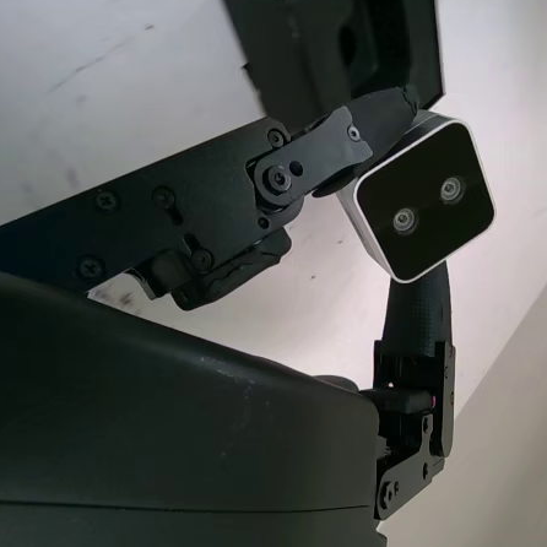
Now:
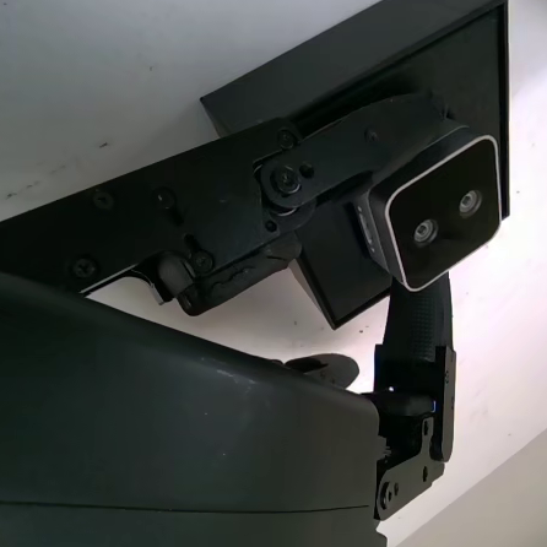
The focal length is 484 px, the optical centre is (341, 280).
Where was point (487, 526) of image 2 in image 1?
[456, 468]
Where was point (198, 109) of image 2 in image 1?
[218, 6]
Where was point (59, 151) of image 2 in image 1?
[117, 26]
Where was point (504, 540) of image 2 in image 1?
[473, 475]
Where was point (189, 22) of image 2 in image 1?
out of view
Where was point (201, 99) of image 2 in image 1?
out of view
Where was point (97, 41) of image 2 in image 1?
out of view
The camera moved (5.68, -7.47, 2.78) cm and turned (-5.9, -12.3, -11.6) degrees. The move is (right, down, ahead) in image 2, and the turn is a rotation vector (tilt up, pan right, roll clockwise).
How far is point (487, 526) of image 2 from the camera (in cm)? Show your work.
Match in image 1: (456, 468)
Lens distortion: small
Without the rotation = (456, 468) rotated by (5.9, 12.3, 11.6) degrees = (528, 454)
Shift in y = 454 - 526 = -72 px
Pixels from centre = 454 - 280 = 174 px
Depth = (focal length · move down - pixels from centre · move ahead) / shift = (484 · (-7.47) - 174 · 2.78) / (-72) = (-3615.48 - 483.72) / (-72) = -4099.2 / (-72) = 56.9 cm
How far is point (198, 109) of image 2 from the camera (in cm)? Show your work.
Match in image 1: (218, 6)
Lens distortion: small
Without the rotation = (218, 6) rotated by (5.9, 12.3, 11.6) degrees = (384, -68)
Shift in x = 384 - 198 = 186 px
Pixels from centre = 384 - 341 = 43 px
Depth = (focal length · move right - pixels from centre · move ahead) / shift = (484 · 5.68 - 43 · 2.78) / 186 = (2749.12 - 119.54) / 186 = 2629.58 / 186 = 14.1 cm
